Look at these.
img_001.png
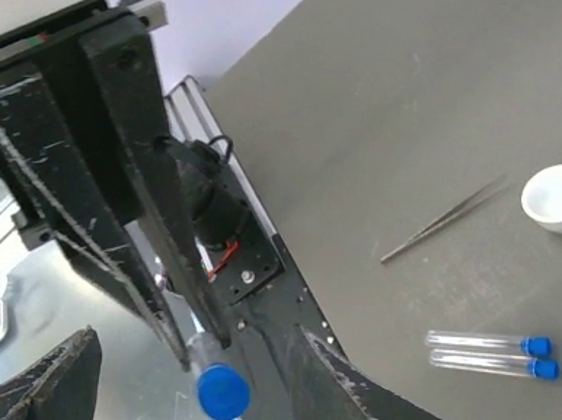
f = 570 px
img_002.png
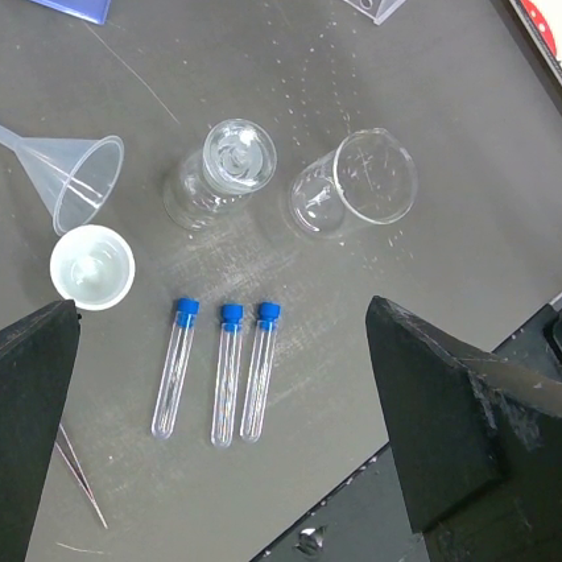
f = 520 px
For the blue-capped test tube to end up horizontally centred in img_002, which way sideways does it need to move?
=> right
